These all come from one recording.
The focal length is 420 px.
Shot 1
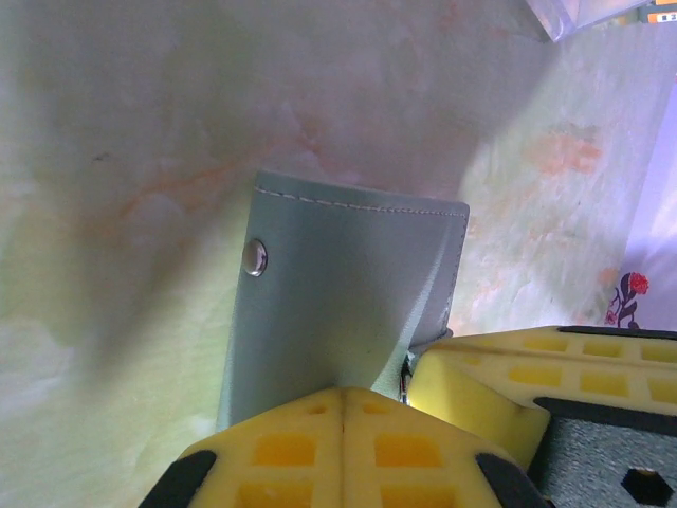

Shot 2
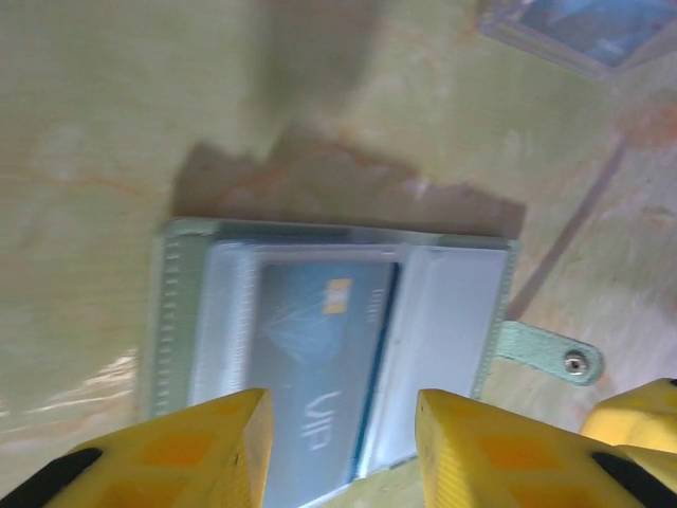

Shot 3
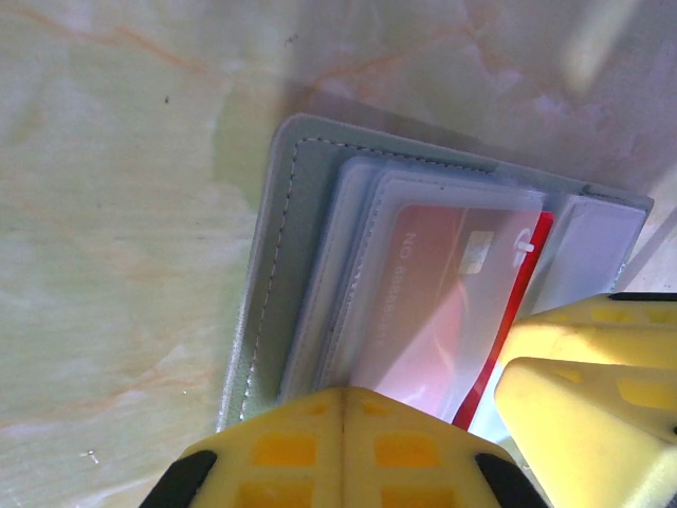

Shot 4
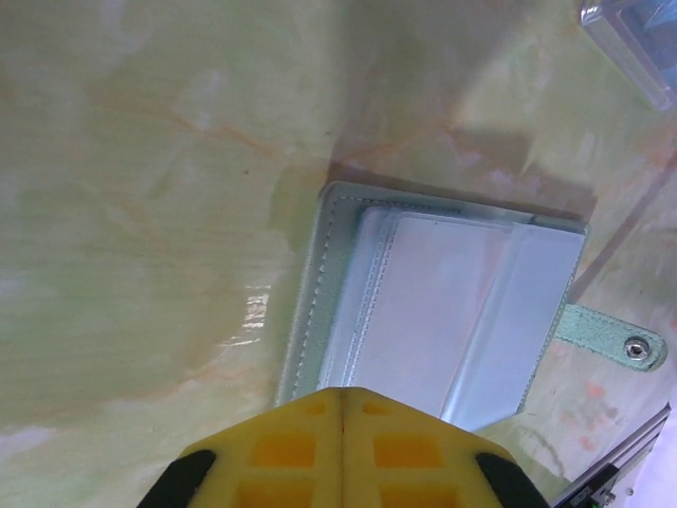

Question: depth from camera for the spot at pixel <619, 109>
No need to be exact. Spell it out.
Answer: seven inches

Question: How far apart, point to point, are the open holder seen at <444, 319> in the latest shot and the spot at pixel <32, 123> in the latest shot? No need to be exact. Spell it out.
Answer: five inches

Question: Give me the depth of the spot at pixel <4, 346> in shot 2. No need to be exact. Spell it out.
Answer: three inches

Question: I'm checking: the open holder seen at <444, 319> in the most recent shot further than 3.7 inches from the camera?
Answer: yes

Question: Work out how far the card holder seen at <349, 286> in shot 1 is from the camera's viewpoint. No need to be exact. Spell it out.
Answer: three inches

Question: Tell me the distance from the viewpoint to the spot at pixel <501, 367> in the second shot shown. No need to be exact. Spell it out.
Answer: nine inches

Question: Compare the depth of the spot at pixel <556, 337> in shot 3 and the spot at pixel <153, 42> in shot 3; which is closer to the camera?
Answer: the spot at pixel <153, 42> in shot 3

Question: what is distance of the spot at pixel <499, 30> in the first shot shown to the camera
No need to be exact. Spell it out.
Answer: six inches

